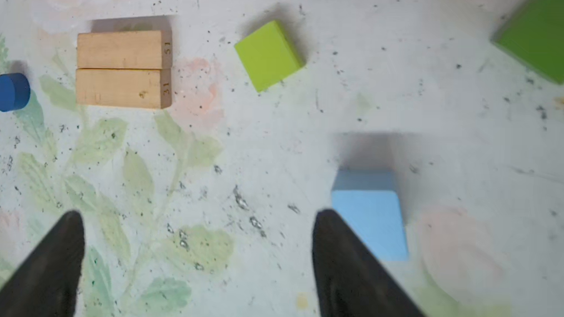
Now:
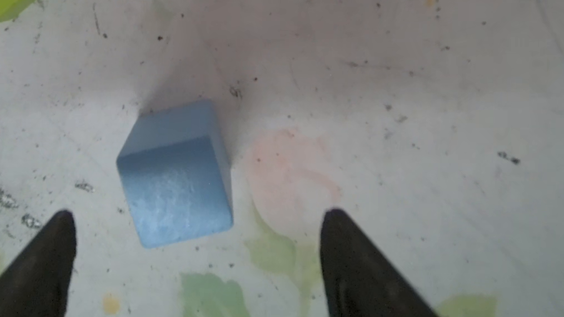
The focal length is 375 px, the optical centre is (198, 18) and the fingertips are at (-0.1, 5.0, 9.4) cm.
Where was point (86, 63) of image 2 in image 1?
[306, 126]
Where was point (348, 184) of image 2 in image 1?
[511, 269]
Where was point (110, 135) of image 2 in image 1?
[317, 178]
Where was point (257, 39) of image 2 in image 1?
[435, 135]
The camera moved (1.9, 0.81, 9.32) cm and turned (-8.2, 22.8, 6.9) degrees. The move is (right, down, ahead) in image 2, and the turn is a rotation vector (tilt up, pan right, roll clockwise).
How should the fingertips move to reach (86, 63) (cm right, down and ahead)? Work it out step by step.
Match in image 1: (306, 126)
Lens distortion: small
Without the rotation = (306, 126) rotated by (8.2, -22.8, -6.9) degrees = (161, 62)
Shift in x = 161 - 86 = 75 px
Pixels from centre = 161 - 198 = -37 px
Depth = (focal length × move right - pixels from centre × move ahead) / shift = (375 × 1.9 - (-37) × 9.32) / 75 = (712.5 - (-344.84)) / 75 = 1057.34 / 75 = 14.1 cm
Right of the camera ≈ -4.2 cm
Down from the camera ≈ 1.5 cm
Offset = (right, down, depth) - fingertips = (-4.2, 1.5, 14.1) - (-0.1, 5.0, 9.4) = (-4.1, -3.5, 4.7) cm
Between the fingers? no
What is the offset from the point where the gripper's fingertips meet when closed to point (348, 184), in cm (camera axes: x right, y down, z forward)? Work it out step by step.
Match in image 1: (511, 269)
Lens distortion: small, but non-square pixels can throw off triangulation
Depth ≈ 14.2 cm
Right of the camera ≈ 5.7 cm
Down from the camera ≈ 5.9 cm
Offset = (right, down, depth) - fingertips = (5.7, 5.9, 14.2) - (-0.1, 5.0, 9.4) = (5.8, 0.9, 4.8) cm
Between the fingers? no
